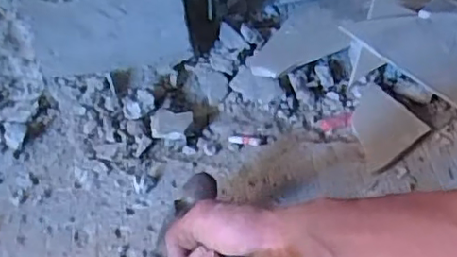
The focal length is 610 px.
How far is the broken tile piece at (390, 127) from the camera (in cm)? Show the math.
Opposite edges: (359, 93), (407, 150)
Real size ~ 8.7 cm
Size in the image = sqrt((407 - 359)**2 + (150 - 93)**2) = 75 px
Distance from the camera = focal length * real size / size in the image = 610 * 8.7 / 75 = 70.8 cm
